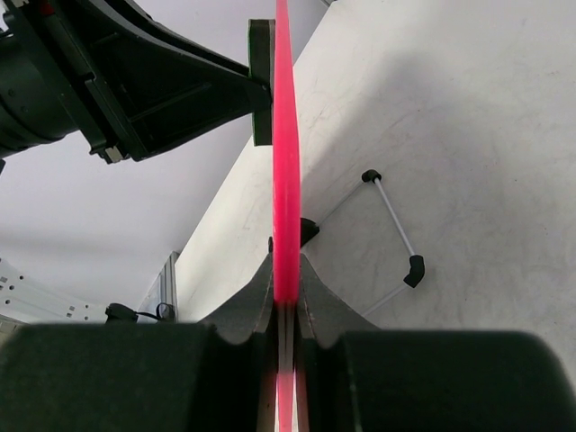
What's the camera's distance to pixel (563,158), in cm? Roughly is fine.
23 centimeters
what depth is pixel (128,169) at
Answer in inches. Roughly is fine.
32 inches
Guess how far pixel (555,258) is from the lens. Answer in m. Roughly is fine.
0.21 meters
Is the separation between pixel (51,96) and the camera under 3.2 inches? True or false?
false
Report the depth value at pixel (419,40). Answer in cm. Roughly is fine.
42 centimeters
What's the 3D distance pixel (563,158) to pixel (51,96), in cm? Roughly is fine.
32 centimeters
